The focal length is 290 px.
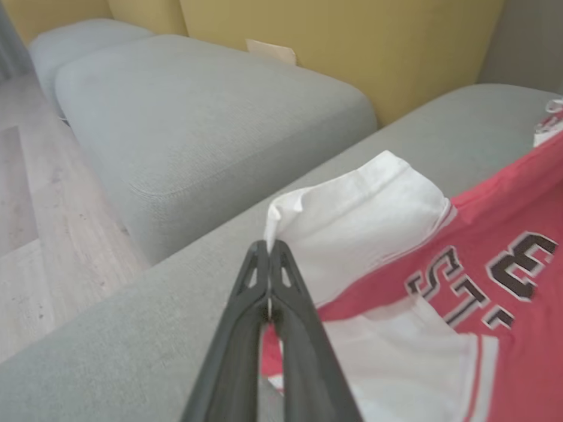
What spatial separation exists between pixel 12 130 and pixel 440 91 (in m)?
2.101

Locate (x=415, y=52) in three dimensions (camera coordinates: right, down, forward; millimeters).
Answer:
(270, -320, 607)

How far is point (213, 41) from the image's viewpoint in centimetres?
116.5

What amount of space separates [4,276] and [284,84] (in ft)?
3.122

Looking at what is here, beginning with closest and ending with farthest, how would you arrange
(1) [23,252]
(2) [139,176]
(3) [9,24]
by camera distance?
(2) [139,176] < (1) [23,252] < (3) [9,24]

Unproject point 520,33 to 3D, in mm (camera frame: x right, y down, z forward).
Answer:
(554, -413, 689)

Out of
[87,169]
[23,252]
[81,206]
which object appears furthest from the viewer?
[87,169]

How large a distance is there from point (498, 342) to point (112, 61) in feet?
3.902

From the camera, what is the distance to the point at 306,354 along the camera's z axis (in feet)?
0.207

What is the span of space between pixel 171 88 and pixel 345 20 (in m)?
0.429

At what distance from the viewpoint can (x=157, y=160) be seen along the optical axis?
0.497 metres

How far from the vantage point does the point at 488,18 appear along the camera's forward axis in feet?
2.154

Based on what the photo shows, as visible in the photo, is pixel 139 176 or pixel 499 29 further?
pixel 499 29

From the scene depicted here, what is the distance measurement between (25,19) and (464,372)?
2804mm

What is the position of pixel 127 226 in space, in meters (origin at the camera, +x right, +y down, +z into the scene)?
(-0.289, 0.029, 0.534)

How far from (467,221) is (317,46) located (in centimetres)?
69.0

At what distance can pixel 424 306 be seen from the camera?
0.747 ft

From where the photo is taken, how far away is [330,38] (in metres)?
0.731

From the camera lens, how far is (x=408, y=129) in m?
0.465

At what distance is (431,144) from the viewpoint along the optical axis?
0.411m

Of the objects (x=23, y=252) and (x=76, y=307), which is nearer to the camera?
(x=76, y=307)

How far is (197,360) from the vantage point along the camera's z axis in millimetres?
217

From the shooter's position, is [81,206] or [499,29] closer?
[499,29]
